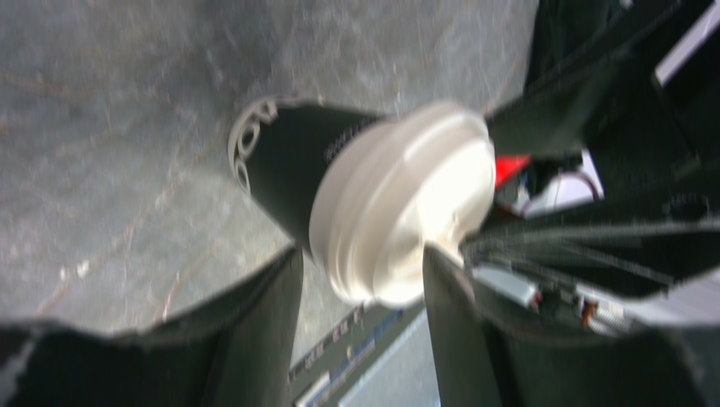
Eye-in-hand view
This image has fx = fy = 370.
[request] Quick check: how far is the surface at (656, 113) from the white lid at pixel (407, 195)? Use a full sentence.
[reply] The straight-line distance between the surface at (656, 113) and the white lid at pixel (407, 195) is 0.119 metres.
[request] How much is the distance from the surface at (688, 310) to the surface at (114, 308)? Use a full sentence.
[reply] distance from the surface at (688, 310) to the surface at (114, 308) is roughly 0.473 metres
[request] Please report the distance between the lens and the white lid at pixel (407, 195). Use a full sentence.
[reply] The camera is separated from the white lid at pixel (407, 195) by 0.126 metres.
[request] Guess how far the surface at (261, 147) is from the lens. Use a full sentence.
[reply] Seen from the camera, the surface at (261, 147) lies at a depth of 0.178 metres.
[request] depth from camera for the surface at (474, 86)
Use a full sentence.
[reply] Seen from the camera, the surface at (474, 86) lies at a depth of 0.373 metres.
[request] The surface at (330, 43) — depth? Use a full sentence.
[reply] The estimated depth of the surface at (330, 43) from the camera is 0.232 metres.
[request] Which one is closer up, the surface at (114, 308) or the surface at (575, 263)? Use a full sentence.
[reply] Between the surface at (114, 308) and the surface at (575, 263), the one more in the foreground is the surface at (575, 263).
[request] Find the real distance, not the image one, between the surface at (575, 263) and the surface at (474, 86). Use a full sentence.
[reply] The straight-line distance between the surface at (575, 263) and the surface at (474, 86) is 0.259 metres.
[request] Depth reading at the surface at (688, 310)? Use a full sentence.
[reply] The surface at (688, 310) is at a depth of 0.349 metres.
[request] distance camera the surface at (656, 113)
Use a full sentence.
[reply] The estimated depth of the surface at (656, 113) from the camera is 0.155 metres.
